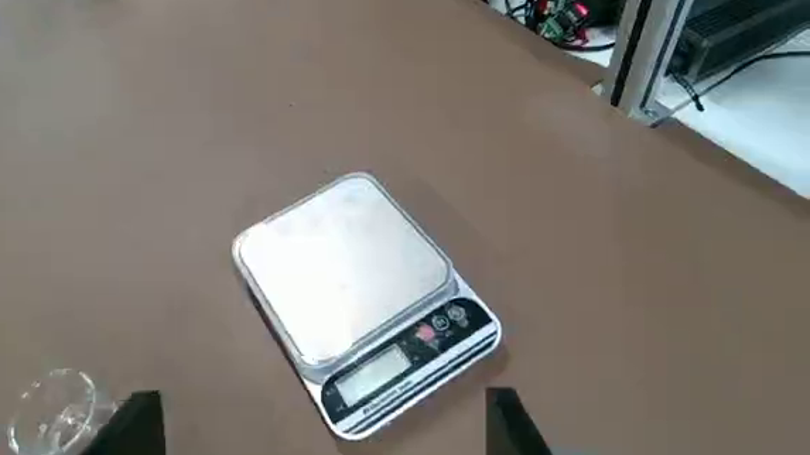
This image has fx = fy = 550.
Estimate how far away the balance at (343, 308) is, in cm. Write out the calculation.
Physical size ≈ 14.3 cm
Opposite edges: (285, 348), (435, 247)
Apparent size = √((435 - 285)² + (348 - 247)²) = 181 px
Distance from the camera = focal length × physical size / apparent size = 550 × 14.3 / 181 = 43.5 cm
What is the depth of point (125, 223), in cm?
55.0
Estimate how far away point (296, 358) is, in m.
0.402
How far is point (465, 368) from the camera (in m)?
0.419
